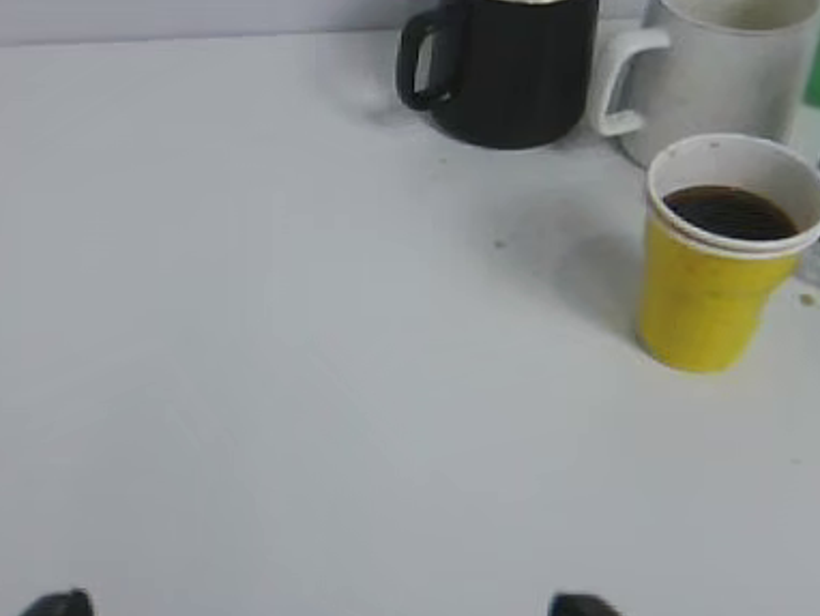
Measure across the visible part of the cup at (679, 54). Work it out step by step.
Actual span ≈ 9.7 cm
Edges: (612, 39), (802, 84)
Span in pixels = √((802 − 612)² + (84 − 39)²) = 195 px
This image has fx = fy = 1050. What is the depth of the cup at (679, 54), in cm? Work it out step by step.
Distance from the camera = focal length × actual span / span in pixels = 1050 × 9.7 / 195 = 52.2 cm
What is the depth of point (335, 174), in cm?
57.7
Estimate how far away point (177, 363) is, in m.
0.482
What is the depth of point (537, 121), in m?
0.575
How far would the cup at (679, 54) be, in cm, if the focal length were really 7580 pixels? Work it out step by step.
Distance from the camera = focal length × actual span / span in pixels = 7580 × 9.7 / 195 = 377.1 cm
